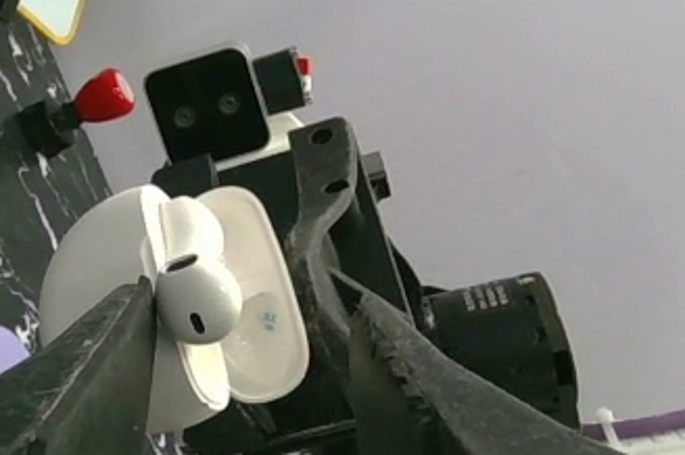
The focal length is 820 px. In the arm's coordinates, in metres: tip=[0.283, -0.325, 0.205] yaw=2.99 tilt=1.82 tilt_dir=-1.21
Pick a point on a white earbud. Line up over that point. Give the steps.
White earbud: at (199, 297)
Spot straight below the gripper: (218, 325)
Error right in the picture ~ -0.006 m
Error up in the picture ~ 0.003 m
Picture right, in the arm's axes = (cos(yaw), sin(yaw)) = (cos(2.99), sin(2.99)) = (-0.989, 0.151)
Picture up, in the arm's axes = (-sin(yaw), cos(yaw)) = (-0.151, -0.989)
Move = error right * picture right + error up * picture up = -0.006 * (-0.989, 0.151) + 0.003 * (-0.151, -0.989) = (0.005, -0.004) m
Target = tip + move = (0.283, -0.325) + (0.005, -0.004) = (0.288, -0.329) m
Length of the move = sqrt(0.005**2 + (-0.004)**2) = 0.006 m
Lined up before moving (within 0.02 m)? 0.006 < 0.02, so yes
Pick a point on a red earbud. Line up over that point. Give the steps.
Red earbud: at (107, 99)
Spot straight below the gripper: (218, 325)
Error right in the picture ~ -0.019 m
Error up in the picture ~ 0.434 m
Picture right, in the arm's axes = (cos(yaw), sin(yaw)) = (cos(2.99), sin(2.99)) = (-0.989, 0.151)
Picture up, in the arm's axes = (-sin(yaw), cos(yaw)) = (-0.151, -0.989)
Move = error right * picture right + error up * picture up = -0.019 * (-0.989, 0.151) + 0.434 * (-0.151, -0.989) = (-0.047, -0.432) m
Target = tip + move = (0.283, -0.325) + (-0.047, -0.432) = (0.236, -0.757) m
Length of the move = sqrt((-0.047)**2 + (-0.432)**2) = 0.435 m
Lined up before moving (within 0.02 m)? 0.435 >= 0.02, so no
